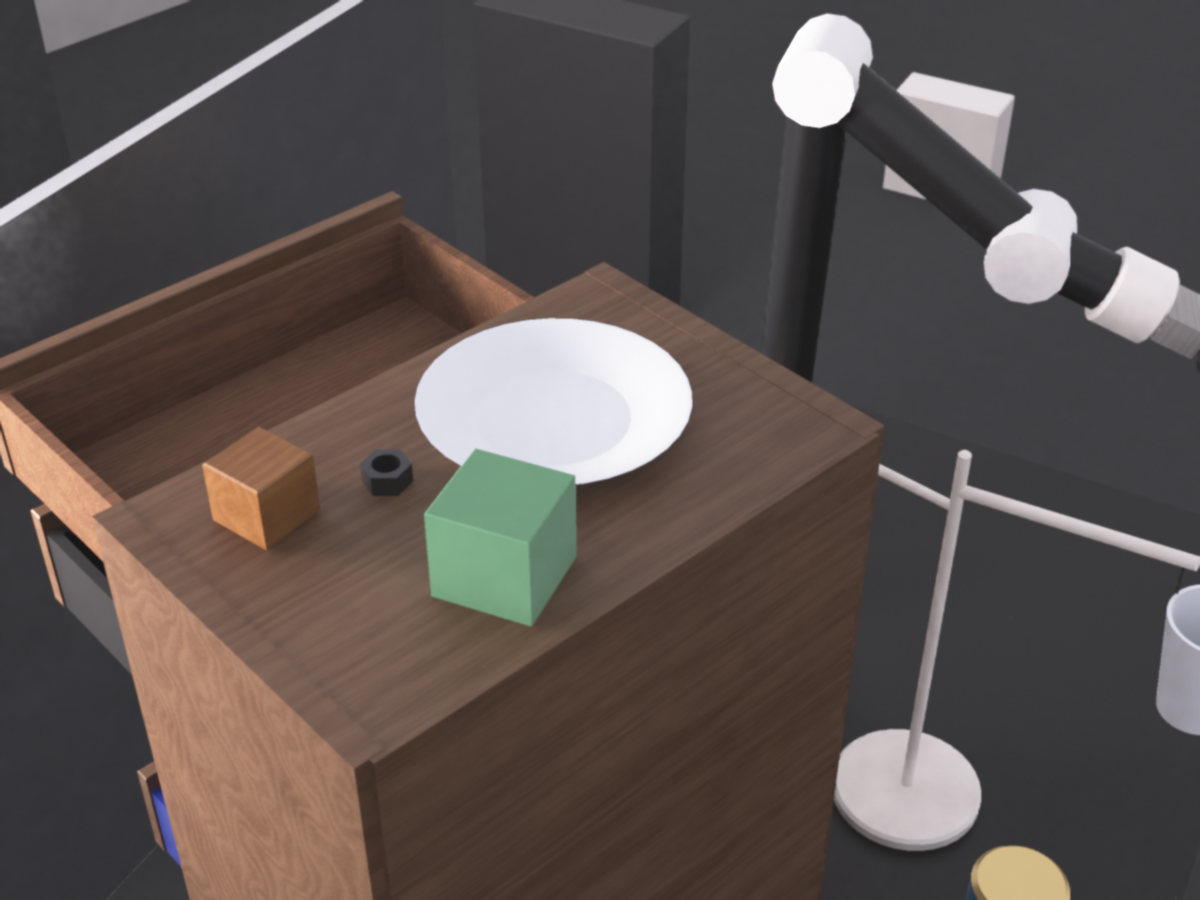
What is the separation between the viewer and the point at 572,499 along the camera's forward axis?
2.863 feet

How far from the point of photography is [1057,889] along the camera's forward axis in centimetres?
125.2

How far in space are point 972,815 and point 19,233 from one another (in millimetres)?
961

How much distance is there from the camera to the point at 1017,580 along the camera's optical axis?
1677 millimetres

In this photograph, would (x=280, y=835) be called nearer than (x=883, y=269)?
Yes

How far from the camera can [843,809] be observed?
143.6 cm

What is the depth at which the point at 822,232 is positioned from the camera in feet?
4.77

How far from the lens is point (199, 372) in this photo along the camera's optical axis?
1.18m

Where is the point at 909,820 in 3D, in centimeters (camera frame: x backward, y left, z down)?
(-142.3, -26.6, 31.9)

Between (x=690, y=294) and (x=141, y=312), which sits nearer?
(x=141, y=312)

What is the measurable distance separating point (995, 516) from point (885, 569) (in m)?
0.15

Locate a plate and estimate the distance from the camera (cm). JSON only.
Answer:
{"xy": [556, 397], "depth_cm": 101.0}

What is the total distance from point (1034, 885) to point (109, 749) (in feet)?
3.27

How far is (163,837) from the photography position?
1254 millimetres

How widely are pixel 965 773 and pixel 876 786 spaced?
0.08 metres

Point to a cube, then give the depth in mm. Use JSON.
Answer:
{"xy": [502, 536], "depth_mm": 830}

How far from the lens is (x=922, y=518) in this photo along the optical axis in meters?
1.75

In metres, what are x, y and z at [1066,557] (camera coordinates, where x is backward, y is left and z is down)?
(-1.704, -0.480, 0.111)

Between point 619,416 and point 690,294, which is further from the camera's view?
point 690,294
